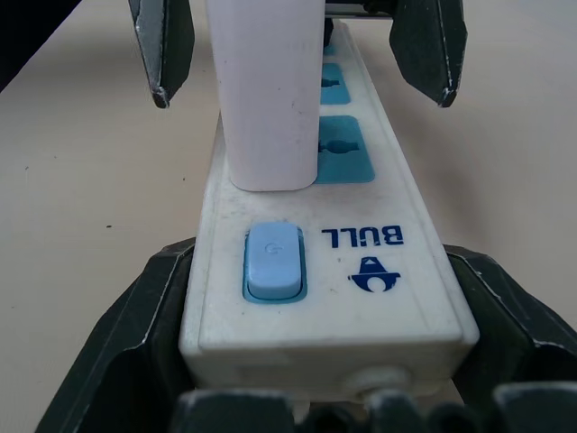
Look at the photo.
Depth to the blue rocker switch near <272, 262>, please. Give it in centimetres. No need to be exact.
Roughly 7 centimetres.

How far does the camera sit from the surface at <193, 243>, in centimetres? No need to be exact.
Roughly 9 centimetres.

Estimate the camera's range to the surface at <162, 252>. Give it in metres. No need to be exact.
Roughly 0.08 metres.

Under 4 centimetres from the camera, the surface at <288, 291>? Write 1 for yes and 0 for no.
0

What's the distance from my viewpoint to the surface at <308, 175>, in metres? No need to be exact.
Roughly 0.09 metres.

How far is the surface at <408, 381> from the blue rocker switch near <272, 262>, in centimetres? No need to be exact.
Roughly 4 centimetres.

